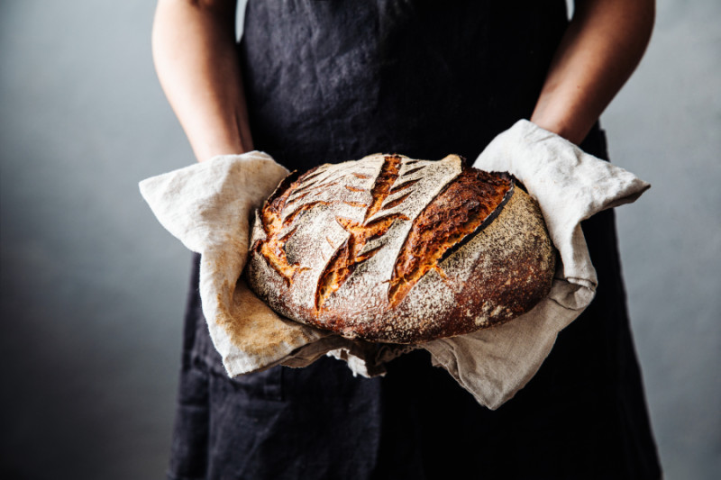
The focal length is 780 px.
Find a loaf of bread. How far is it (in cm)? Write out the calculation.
Location: (400, 249)
Endpoints: (251, 249), (554, 251)
Apparent size = √((554 - 251)² + (251 - 249)²) = 303 px
True size ≈ 28.5 cm
Depth = focal length × true size / apparent size = 780 × 28.5 / 303 = 73.4 cm
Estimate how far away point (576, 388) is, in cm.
100.4
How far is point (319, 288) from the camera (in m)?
0.735
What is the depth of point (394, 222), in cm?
74.1
